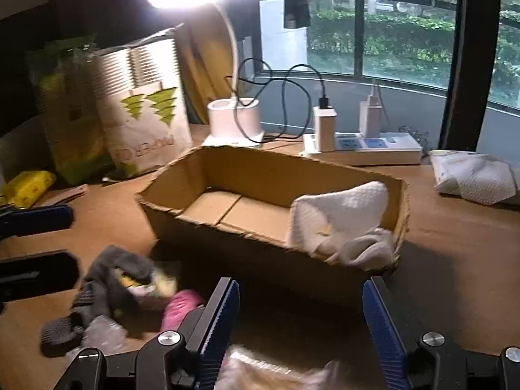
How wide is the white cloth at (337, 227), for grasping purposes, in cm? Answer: Approximately 6.9cm.
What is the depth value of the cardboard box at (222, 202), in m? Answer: Looks like 0.360m.
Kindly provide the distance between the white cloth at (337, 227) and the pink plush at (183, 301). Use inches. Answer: About 5.4in, straight-line.
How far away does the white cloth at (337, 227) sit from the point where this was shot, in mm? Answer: Close to 204mm.
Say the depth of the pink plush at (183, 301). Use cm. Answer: It's about 21.5cm away.
